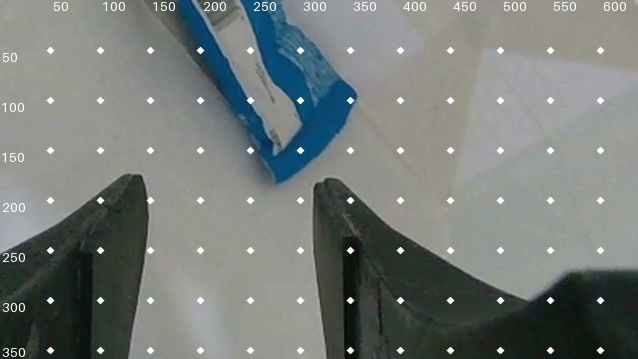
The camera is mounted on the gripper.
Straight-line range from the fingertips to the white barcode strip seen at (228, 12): 9.3 cm.
